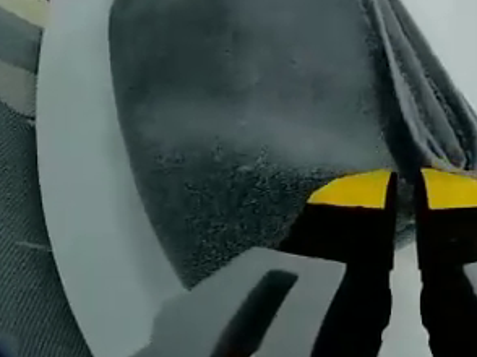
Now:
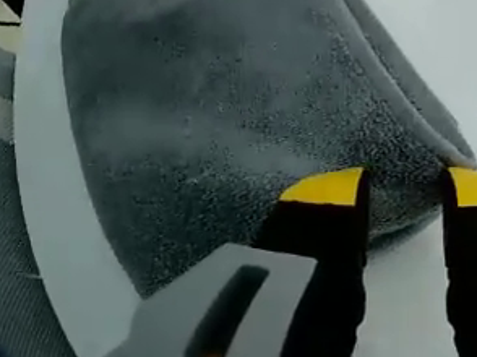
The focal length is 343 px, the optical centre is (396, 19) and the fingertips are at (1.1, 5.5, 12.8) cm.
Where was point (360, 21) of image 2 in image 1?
[401, 28]
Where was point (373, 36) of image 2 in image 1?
[412, 42]
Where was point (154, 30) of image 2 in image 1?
[207, 20]
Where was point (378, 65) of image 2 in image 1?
[414, 70]
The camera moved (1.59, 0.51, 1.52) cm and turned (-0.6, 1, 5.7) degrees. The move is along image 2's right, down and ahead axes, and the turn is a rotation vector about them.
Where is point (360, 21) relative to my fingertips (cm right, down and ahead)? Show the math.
Same point in image 1: (401, 28)
Lens distortion: small
Without the rotation = (401, 28) rotated by (0.6, -1, -5.7) degrees = (396, 24)
Shift in x = 396 - 360 = 36 px
Pixels from centre = 396 - 396 = 0 px
Depth = (focal length * move right - pixels from centre * move ahead) / shift = (343 * 1.59 - 0 * 1.52) / 36 = (545.37 - 0) / 36 = 545.37 / 36 = 15.1 cm
Right of the camera = (x - centre x) * depth / focal length = (360 - 396) * 15.1 / 343 = -1.6 cm
Down from the camera = (y - centre y) * depth / focal length = (21 - 19) * 15.1 / 343 = 0.1 cm
Offset = (right, down, depth) - fingertips = (-1.6, 0.1, 15.1) - (1.1, 5.5, 12.8) = (-2.7, -5.4, 2.3) cm
Between the fingers? no
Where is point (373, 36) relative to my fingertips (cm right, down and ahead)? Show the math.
Same point in image 1: (412, 42)
Lens distortion: small
Without the rotation = (412, 42) rotated by (0.6, -1, -5.7) degrees = (408, 37)
Shift in x = 408 - 373 = 35 px
Pixels from centre = 408 - 396 = 12 px
Depth = (focal length * move right - pixels from centre * move ahead) / shift = (343 * 1.59 - 12 * 1.52) / 35 = (545.37 - 18.24) / 35 = 527.13 / 35 = 15.1 cm
Right of the camera = (x - centre x) * depth / focal length = (373 - 396) * 15.1 / 343 = -1.0 cm
Down from the camera = (y - centre y) * depth / focal length = (36 - 19) * 15.1 / 343 = 0.7 cm
Offset = (right, down, depth) - fingertips = (-1.0, 0.7, 15.1) - (1.1, 5.5, 12.8) = (-2.1, -4.8, 2.3) cm
Between the fingers? no
